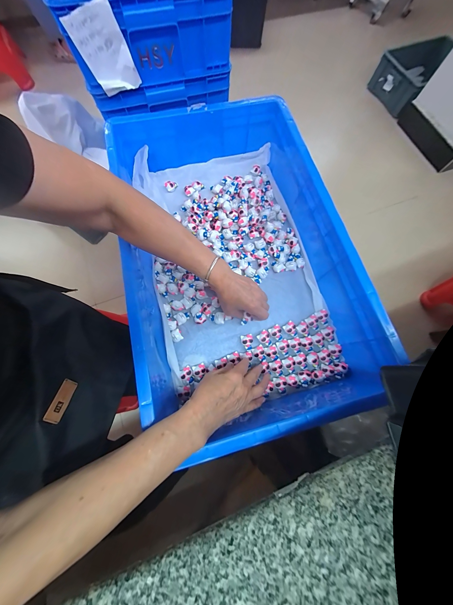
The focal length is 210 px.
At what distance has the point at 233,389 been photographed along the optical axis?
0.303 meters

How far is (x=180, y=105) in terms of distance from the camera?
631mm

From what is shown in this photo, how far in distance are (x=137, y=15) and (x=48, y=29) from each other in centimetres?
194.7

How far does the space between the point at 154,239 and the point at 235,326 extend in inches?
9.89

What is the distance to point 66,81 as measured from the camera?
65.48 inches

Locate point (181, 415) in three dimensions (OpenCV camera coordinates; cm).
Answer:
(-5.7, 14.3, 26.4)

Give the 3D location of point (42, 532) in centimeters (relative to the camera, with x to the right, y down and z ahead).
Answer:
(-15.3, 19.1, 17.3)

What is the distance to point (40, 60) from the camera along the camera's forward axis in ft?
5.309

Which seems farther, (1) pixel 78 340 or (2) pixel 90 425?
(1) pixel 78 340

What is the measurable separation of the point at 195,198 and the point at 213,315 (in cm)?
32.2

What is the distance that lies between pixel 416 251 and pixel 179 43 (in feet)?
4.291

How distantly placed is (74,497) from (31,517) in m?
0.033

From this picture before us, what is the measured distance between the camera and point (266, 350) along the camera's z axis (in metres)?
0.439

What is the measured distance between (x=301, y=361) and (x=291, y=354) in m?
0.024

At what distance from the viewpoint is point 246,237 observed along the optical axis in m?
0.531

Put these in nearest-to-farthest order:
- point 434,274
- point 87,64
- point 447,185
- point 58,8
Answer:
point 58,8
point 87,64
point 434,274
point 447,185

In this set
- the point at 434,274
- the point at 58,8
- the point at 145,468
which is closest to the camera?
the point at 145,468

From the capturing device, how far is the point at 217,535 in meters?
0.170

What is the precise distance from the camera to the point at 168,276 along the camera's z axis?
1.579 ft

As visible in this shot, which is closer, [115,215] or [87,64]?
[115,215]

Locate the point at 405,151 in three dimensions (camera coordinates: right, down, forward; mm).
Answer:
(1131, -952, 1318)

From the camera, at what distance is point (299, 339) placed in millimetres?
444

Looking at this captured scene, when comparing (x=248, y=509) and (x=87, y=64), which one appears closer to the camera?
(x=248, y=509)
